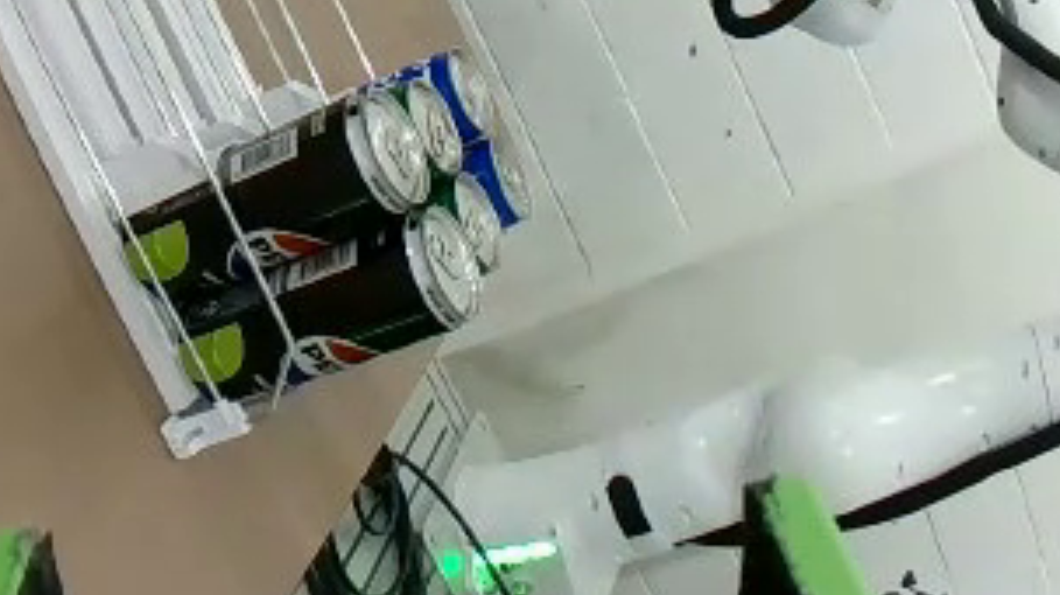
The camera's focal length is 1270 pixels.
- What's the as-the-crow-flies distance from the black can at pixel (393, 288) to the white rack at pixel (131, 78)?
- 19.4 cm
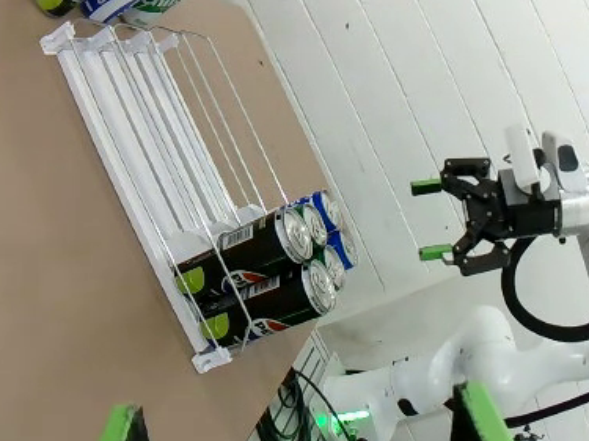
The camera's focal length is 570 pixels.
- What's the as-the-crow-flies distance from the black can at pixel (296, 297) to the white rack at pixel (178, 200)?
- 19.6 cm
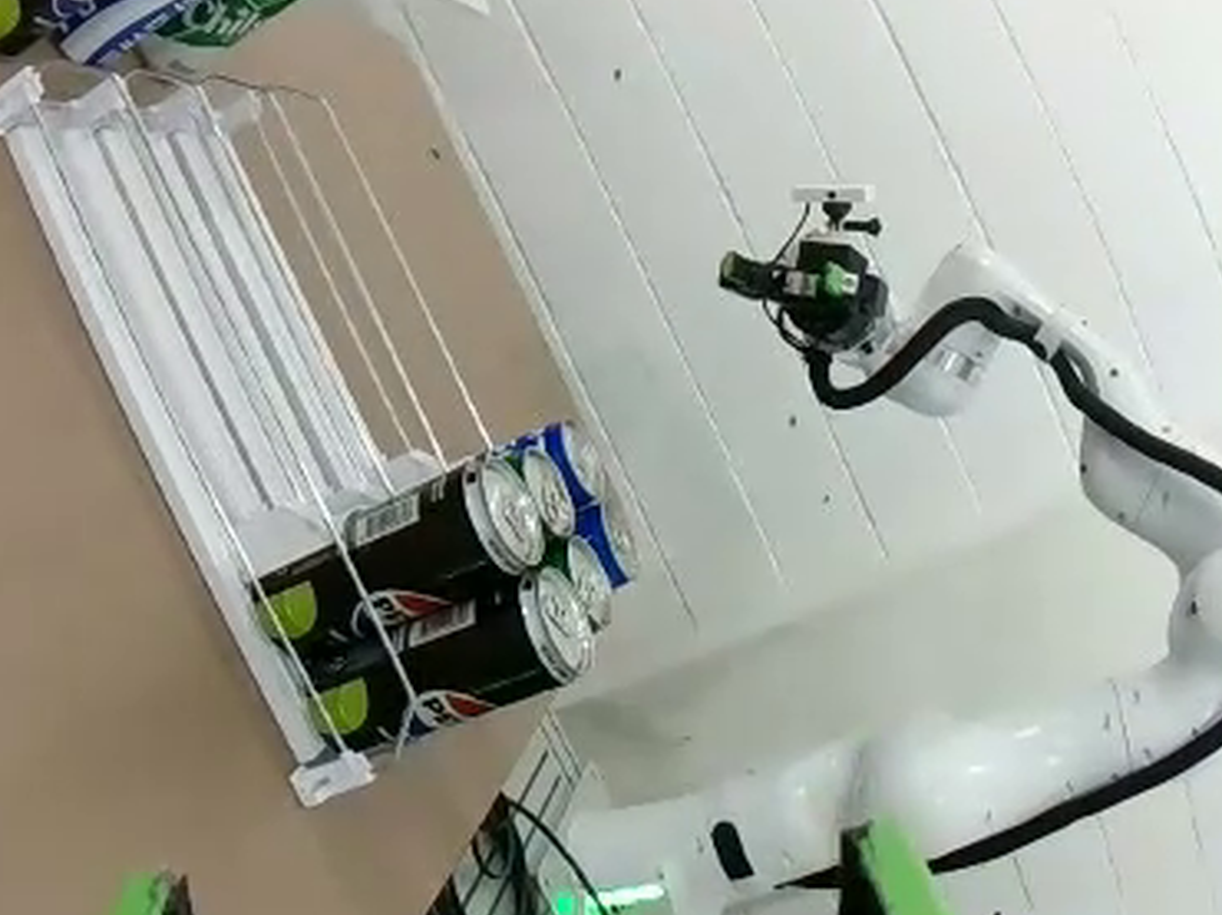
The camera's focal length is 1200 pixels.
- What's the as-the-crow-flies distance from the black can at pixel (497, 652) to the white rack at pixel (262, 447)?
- 18.9 cm
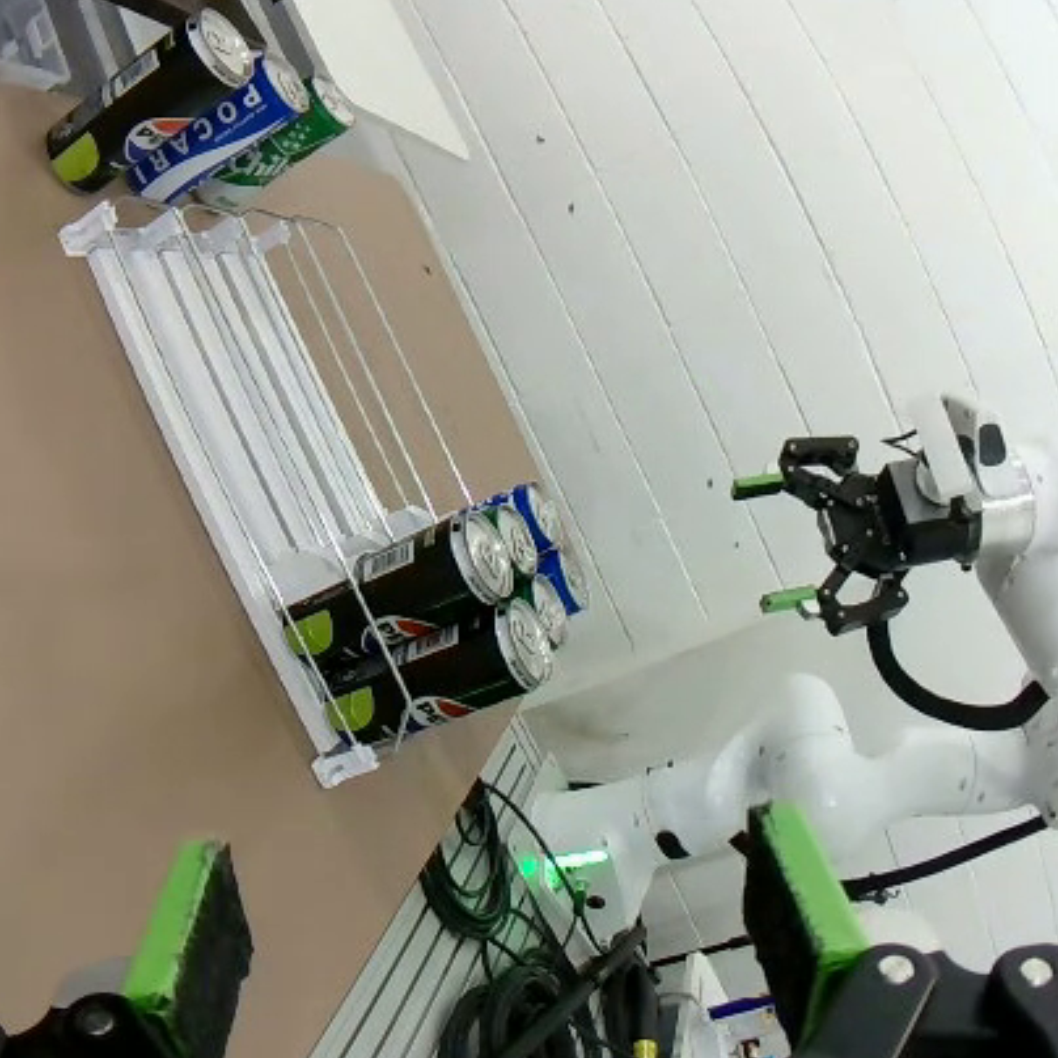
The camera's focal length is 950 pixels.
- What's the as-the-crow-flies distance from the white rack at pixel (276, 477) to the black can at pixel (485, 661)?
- 20.8 cm
